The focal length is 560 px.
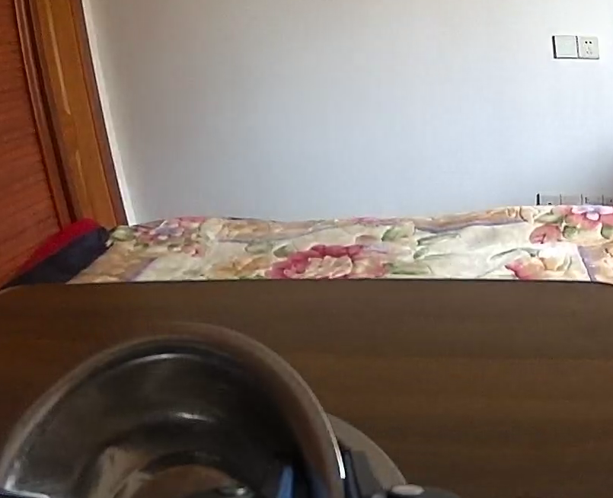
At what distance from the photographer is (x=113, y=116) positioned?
2.400 metres

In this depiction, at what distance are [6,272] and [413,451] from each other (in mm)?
1230

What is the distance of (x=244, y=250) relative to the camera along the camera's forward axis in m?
1.395

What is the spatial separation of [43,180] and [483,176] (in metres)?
1.498

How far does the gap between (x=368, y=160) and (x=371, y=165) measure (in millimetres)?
26

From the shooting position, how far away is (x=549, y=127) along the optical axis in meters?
1.894

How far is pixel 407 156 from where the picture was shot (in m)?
2.096

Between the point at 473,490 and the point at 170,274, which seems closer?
the point at 473,490

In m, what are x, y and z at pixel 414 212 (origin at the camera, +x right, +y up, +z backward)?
(0.414, 0.147, -2.162)

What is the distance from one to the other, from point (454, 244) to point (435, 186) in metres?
0.913

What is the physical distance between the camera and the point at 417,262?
3.855 feet

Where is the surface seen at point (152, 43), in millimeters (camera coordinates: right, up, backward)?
(-642, 882, -2227)

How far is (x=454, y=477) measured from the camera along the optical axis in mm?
239

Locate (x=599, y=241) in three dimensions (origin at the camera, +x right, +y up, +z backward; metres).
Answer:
(0.635, 0.034, -1.119)

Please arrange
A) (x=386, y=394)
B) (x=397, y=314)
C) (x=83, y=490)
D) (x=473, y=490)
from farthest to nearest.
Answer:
(x=397, y=314) → (x=386, y=394) → (x=473, y=490) → (x=83, y=490)

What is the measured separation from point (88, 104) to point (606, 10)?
81.58 inches

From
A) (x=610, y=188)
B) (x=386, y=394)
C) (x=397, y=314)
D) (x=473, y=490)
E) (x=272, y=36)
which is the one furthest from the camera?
(x=272, y=36)

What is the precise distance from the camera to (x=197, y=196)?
242.1 centimetres

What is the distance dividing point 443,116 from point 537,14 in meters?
0.527

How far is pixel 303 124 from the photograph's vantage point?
2.174m

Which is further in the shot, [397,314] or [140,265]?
[140,265]

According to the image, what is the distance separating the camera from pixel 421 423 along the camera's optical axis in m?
0.281

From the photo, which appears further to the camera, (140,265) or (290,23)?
(290,23)
